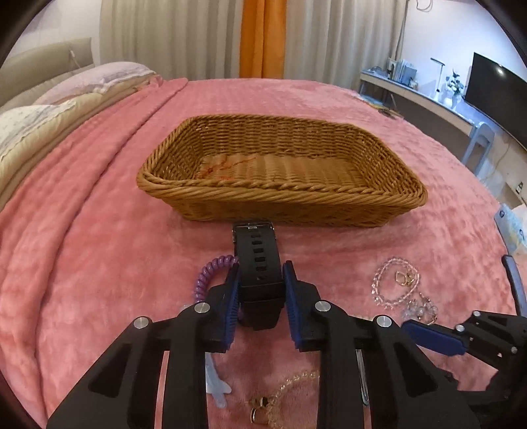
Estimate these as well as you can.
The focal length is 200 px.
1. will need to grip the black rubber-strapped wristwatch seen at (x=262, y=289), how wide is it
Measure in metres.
0.022 m
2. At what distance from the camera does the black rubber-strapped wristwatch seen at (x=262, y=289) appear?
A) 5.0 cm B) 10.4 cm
B
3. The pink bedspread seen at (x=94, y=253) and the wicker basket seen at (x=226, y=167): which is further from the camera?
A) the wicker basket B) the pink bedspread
A
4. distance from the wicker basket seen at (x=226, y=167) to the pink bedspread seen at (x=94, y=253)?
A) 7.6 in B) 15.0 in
A
